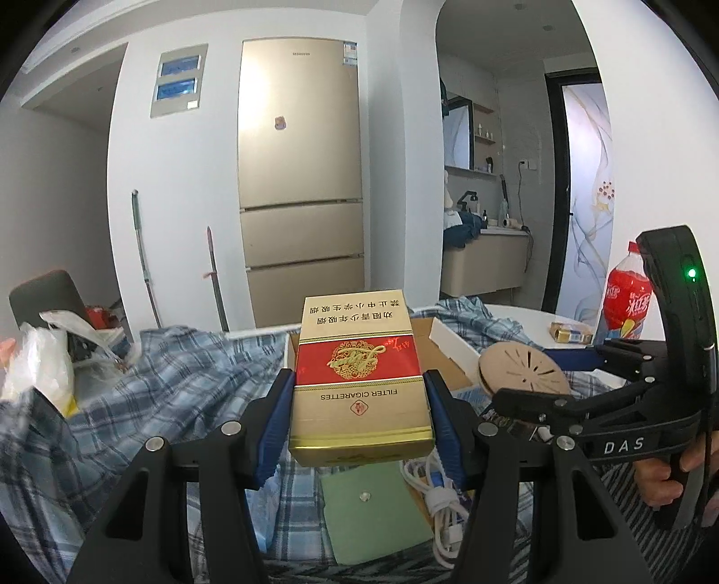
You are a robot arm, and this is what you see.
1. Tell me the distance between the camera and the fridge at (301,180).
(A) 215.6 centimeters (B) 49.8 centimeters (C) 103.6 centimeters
C
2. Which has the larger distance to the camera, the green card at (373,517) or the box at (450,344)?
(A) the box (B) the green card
A
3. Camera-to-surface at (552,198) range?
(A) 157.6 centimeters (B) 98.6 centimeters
A
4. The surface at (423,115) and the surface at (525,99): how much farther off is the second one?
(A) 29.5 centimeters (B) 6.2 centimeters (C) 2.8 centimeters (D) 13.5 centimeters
A
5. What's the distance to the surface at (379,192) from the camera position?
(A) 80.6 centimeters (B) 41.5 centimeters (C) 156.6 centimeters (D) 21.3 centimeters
C
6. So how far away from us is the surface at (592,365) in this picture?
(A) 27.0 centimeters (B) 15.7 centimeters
B
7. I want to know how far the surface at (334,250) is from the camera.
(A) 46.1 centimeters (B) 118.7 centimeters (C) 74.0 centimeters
B
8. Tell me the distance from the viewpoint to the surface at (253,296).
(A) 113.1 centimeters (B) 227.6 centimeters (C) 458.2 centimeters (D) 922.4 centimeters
A
